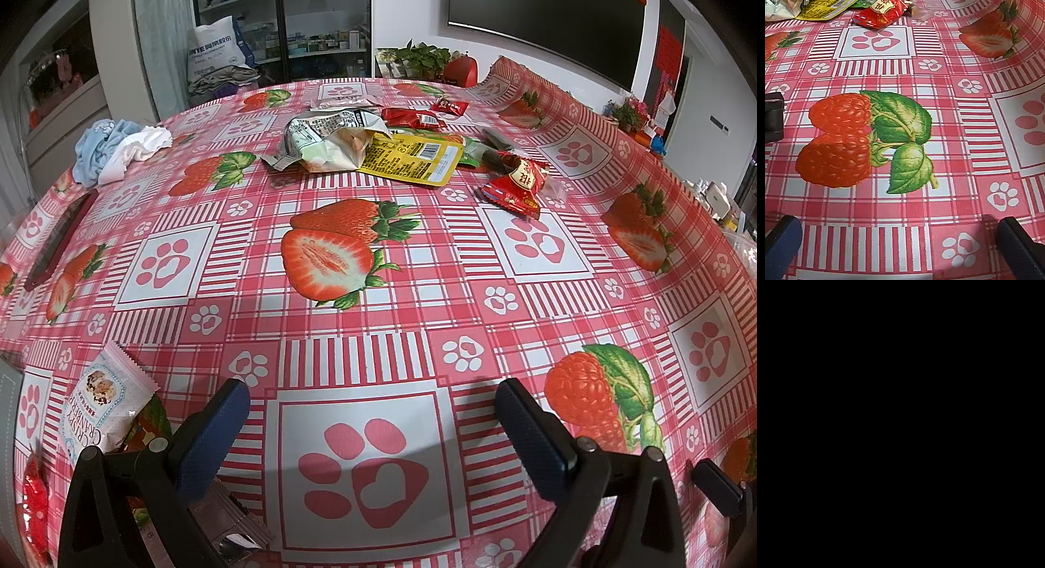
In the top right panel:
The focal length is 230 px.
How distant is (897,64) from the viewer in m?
0.20

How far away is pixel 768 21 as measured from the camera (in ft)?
0.81

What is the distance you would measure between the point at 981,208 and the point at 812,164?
101 mm

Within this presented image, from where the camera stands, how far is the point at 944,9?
0.909 ft

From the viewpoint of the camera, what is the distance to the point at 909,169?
0.13 metres

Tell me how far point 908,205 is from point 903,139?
1.68 inches

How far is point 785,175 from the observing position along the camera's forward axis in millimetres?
126

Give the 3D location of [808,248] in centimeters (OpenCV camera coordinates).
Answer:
(-4.8, 5.5, 10.2)

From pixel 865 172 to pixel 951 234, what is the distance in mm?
58

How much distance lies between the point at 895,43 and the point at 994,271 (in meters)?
0.21

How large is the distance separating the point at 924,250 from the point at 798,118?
119mm

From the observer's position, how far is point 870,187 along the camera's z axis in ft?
0.41

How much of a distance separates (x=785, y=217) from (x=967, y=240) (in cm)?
8.9

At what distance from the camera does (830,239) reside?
0.347ft

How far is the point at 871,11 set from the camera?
23.3cm

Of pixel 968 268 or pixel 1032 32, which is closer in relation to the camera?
pixel 968 268

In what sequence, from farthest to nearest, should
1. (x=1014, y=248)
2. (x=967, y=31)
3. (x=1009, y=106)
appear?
(x=967, y=31)
(x=1009, y=106)
(x=1014, y=248)

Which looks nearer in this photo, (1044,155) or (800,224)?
(800,224)

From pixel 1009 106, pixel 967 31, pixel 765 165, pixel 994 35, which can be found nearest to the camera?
pixel 765 165

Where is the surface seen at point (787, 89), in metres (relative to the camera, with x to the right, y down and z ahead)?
(-0.097, -0.043, 0.173)

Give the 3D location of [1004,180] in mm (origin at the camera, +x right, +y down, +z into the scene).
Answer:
(59, 23, 128)

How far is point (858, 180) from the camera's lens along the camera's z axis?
0.13 metres

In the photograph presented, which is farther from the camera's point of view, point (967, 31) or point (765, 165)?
point (967, 31)
